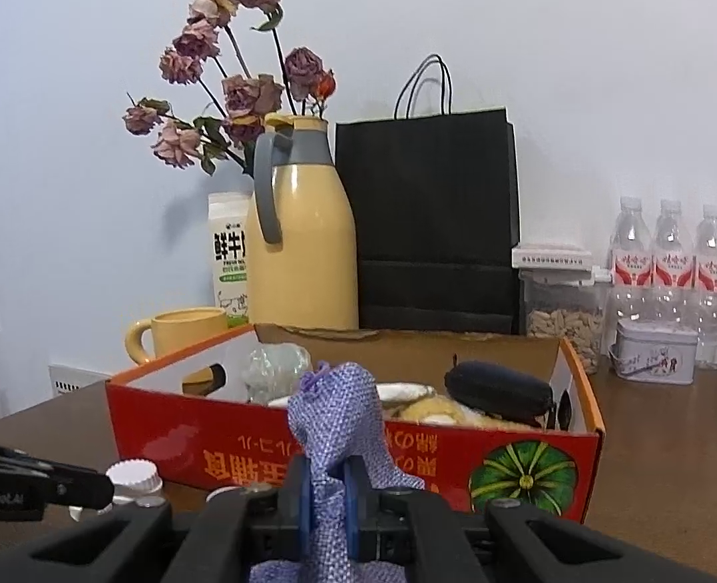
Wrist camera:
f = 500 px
> Which of the surface at column 576, row 74 and the surface at column 689, row 406 is at the front, depth-wise?
The surface at column 689, row 406.
> Looking at this photo, what's the depth of the surface at column 379, row 31, in centimeters?
73.7 centimeters.
> Please identify which of the surface at column 54, row 65 and the surface at column 556, row 310 is nearest the camera.
The surface at column 556, row 310.
> In this picture, how far from the camera is the surface at column 344, row 146, in centimeters?
69.1 centimeters.
> distance camera the surface at column 3, row 116
Answer in centimeters.
121.2 centimeters.
